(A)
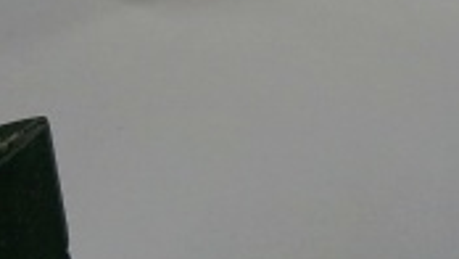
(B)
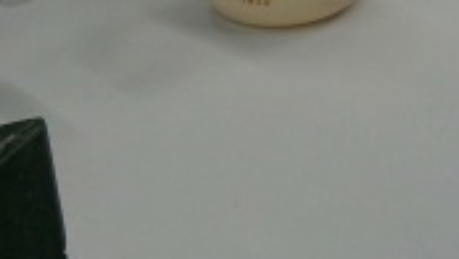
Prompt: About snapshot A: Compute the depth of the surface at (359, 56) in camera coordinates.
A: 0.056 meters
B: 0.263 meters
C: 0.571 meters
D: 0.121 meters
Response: B: 0.263 meters

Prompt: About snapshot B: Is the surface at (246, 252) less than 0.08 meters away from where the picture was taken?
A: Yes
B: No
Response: B: No

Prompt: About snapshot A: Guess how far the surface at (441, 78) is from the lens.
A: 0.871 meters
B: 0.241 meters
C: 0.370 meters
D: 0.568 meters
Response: B: 0.241 meters

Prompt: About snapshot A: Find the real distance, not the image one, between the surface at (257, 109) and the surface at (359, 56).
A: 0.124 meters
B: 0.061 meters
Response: B: 0.061 meters

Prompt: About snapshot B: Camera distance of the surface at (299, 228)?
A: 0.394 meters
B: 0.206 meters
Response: B: 0.206 meters

